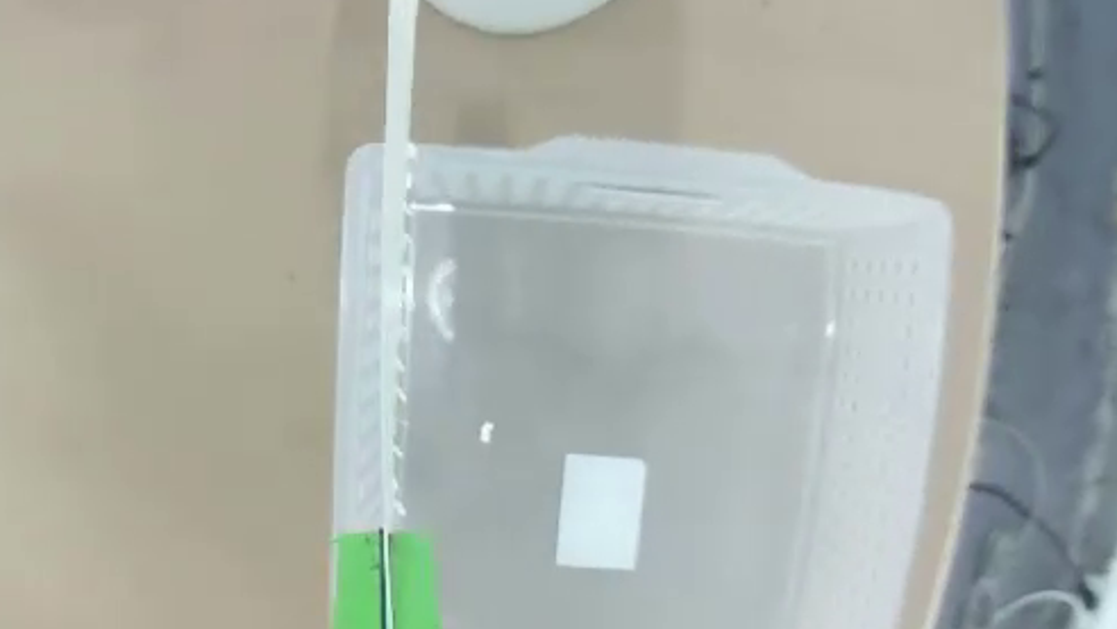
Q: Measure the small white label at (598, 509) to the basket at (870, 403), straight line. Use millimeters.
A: 123
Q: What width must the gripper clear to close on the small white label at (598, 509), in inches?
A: 1.4
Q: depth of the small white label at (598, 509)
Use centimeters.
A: 34.8
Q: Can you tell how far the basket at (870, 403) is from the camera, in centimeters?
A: 30.1
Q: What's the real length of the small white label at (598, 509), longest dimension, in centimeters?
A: 5.1
